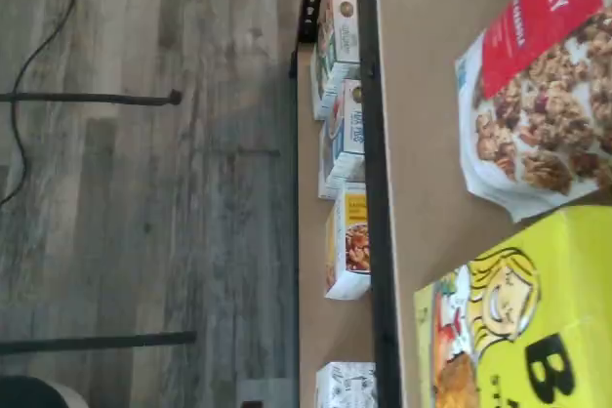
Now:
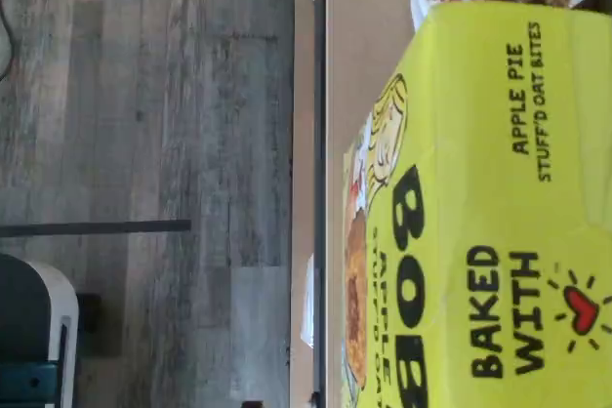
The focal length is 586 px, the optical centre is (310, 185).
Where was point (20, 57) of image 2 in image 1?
[31, 173]
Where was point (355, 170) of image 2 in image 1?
[445, 314]
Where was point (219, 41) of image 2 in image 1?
[225, 156]
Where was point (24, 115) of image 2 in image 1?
[34, 229]
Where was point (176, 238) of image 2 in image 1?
[181, 351]
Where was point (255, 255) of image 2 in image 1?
[260, 367]
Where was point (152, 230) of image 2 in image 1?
[158, 344]
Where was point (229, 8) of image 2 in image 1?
[235, 126]
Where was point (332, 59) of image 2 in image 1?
[395, 206]
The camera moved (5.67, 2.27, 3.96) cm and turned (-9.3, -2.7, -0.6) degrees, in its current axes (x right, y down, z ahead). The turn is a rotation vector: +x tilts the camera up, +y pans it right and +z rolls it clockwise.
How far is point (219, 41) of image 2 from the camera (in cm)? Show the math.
Same point in image 1: (225, 156)
Lens distortion: small
Without the rotation = (225, 156) rotated by (9.3, 2.7, 0.6) degrees = (252, 59)
Shift in x = 252 - 219 = 33 px
Pixels from centre = 252 - 310 = -58 px
Depth = (focal length × move right - pixels from centre × move ahead) / shift = (586 × 5.67 - (-58) × 3.96) / 33 = (3322.62 - (-229.68)) / 33 = 3552.3 / 33 = 107.6 cm
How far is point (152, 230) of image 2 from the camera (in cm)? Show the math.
Same point in image 1: (158, 344)
Lens distortion: small
Without the rotation = (158, 344) rotated by (9.3, 2.7, 0.6) degrees = (190, 243)
Shift in x = 190 - 152 = 38 px
Pixels from centre = 190 - 310 = -120 px
Depth = (focal length × move right - pixels from centre × move ahead) / shift = (586 × 5.67 - (-120) × 3.96) / 38 = (3322.62 - (-475.2)) / 38 = 3797.82 / 38 = 99.9 cm
